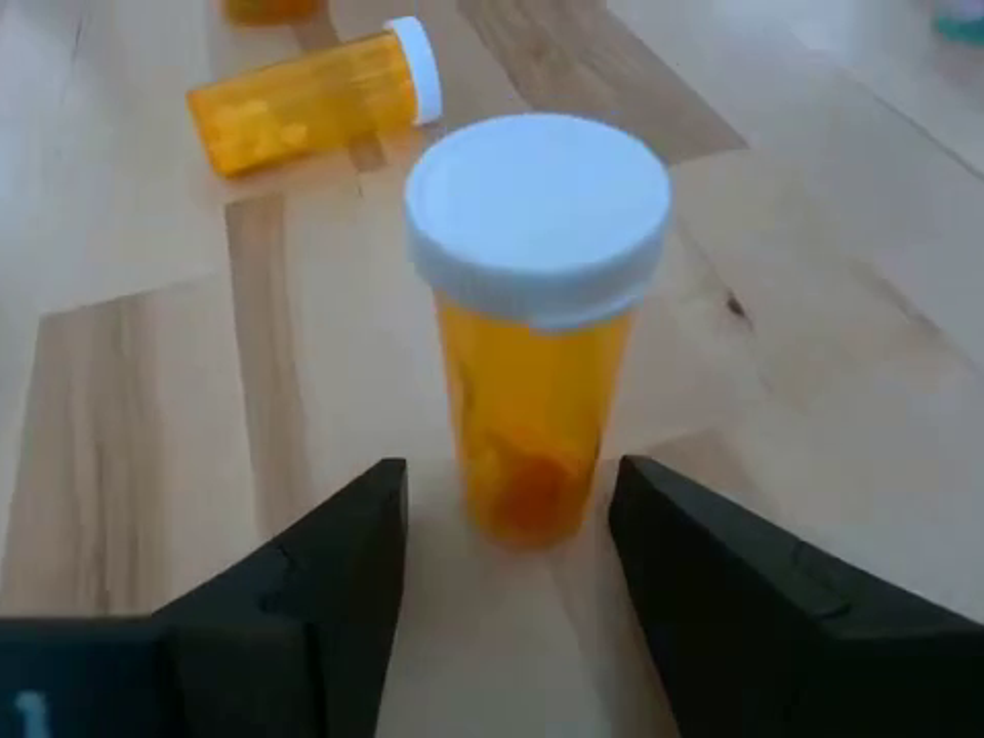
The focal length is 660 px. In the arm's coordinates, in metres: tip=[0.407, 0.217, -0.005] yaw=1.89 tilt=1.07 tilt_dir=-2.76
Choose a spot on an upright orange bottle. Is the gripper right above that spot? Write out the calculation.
Upright orange bottle: pixel (534, 331)
Spot straight below the gripper: (519, 485)
Error right in the picture ≈ 0.003 m
Error up in the picture ≈ -0.015 m, after correcting for the viewing angle (in raw pixels, the point is above the landing spot)
Picture right, in the arm's axes = (cos(yaw), sin(yaw)) = (cos(1.89), sin(1.89)) = (-0.314, 0.949)
Picture up, in the arm's axes = (-sin(yaw), cos(yaw)) = (-0.949, -0.314)
Move = error right · picture right + error up · picture up = 0.003 · (-0.314, 0.949) + (-0.015) · (-0.949, -0.314) = (0.013, 0.008) m
Goal = tip + move = (0.407, 0.217) + (0.013, 0.008) = (0.420, 0.225) m
Length of the move = √(0.013² + 0.008²) = 0.015 m
Lined up (within 0.02 m)? 0.015 < 0.02, so yes
